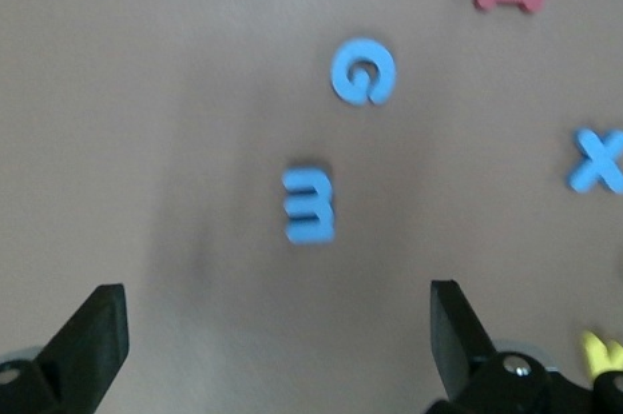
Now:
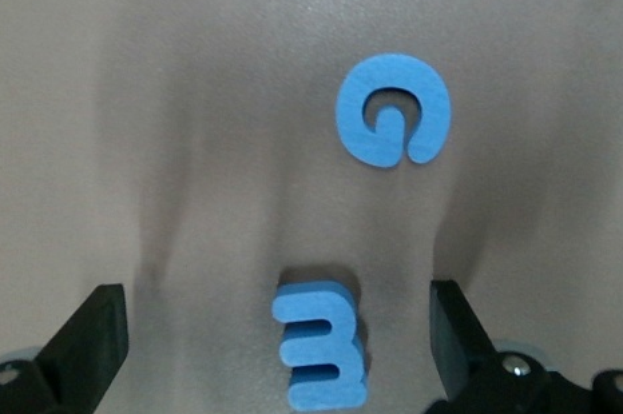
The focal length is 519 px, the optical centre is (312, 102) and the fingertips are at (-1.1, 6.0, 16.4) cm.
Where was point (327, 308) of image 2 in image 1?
[315, 182]
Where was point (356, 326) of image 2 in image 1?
[333, 195]
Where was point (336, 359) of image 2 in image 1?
[319, 212]
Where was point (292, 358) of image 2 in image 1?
[292, 210]
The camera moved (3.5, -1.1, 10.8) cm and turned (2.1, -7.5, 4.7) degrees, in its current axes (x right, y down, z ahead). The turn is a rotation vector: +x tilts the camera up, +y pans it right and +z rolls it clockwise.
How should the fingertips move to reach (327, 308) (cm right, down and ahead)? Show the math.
Same point in image 1: (315, 182)
Lens distortion: small
With the camera's turn undone = (315, 182) rotated by (-2.1, 7.5, -4.7) degrees = (391, 199)
Shift in y = 199 - 308 = -109 px
Pixels from centre = 199 - 102 = 97 px
Depth = (focal length * move down - pixels from centre * move ahead) / shift = (519 * (-1.1) - 97 * 10.8) / (-109) = (-570.9 - 1047.6) / (-109) = -1618.5 / (-109) = 14.8 cm
Right of the camera = (x - centre x) * depth / focal length = (327 - 312) * 14.8 / 519 = 0.4 cm
Down from the camera = (y - centre y) * depth / focal length = (308 - 102) * 14.8 / 519 = 5.9 cm
Offset = (right, down, depth) - fingertips = (0.4, 5.9, 14.8) - (-1.1, 6.0, 16.4) = (1.5, -0.1, -1.6) cm
Is that point where the fingertips would close? yes
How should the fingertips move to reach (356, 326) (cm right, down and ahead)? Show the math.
Same point in image 1: (333, 195)
Lens distortion: small
With the camera's turn undone = (333, 195) rotated by (-2.1, 7.5, -4.7) degrees = (411, 211)
Shift in y = 211 - 326 = -115 px
Pixels from centre = 211 - 102 = 109 px
Depth = (focal length * move down - pixels from centre * move ahead) / shift = (519 * (-1.1) - 109 * 10.8) / (-115) = (-570.9 - 1177.2) / (-115) = -1748.1 / (-115) = 15.2 cm
Right of the camera = (x - centre x) * depth / focal length = (356 - 312) * 15.2 / 519 = 1.3 cm
Down from the camera = (y - centre y) * depth / focal length = (326 - 102) * 15.2 / 519 = 6.6 cm
Offset = (right, down, depth) - fingertips = (1.3, 6.6, 15.2) - (-1.1, 6.0, 16.4) = (2.4, 0.6, -1.2) cm
Is that point where the fingertips would close? maybe
